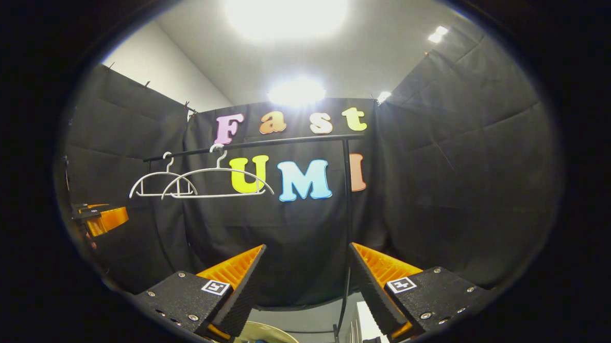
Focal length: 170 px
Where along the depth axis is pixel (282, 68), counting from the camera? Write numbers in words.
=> Two thousand sixty-nine millimetres
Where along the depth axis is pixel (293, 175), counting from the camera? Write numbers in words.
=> One thousand one hundred fifteen millimetres
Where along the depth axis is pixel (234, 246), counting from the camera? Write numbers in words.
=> Nine hundred forty-three millimetres
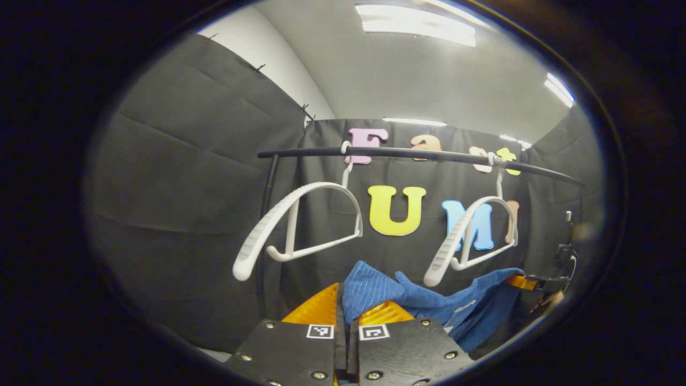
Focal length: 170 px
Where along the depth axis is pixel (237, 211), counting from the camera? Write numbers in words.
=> Seven hundred forty-nine millimetres
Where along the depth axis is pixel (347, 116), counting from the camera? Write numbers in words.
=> Two thousand nine hundred three millimetres
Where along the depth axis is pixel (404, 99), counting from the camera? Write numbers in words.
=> Two thousand one hundred forty-five millimetres
